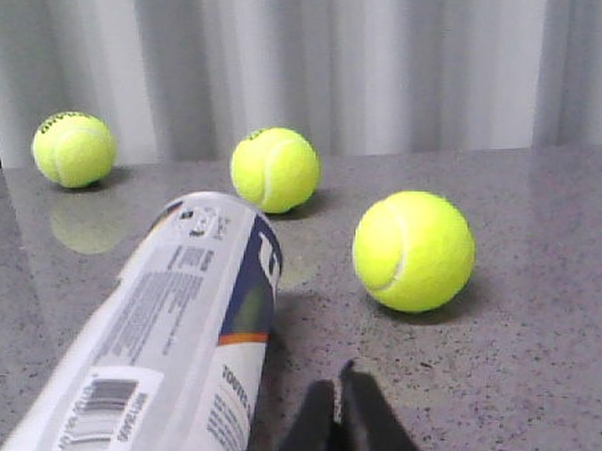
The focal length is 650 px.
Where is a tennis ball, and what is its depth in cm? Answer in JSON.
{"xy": [412, 245], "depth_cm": 33.3}
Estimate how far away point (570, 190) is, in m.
0.537
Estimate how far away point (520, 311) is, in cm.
36.4
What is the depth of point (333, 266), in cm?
42.4
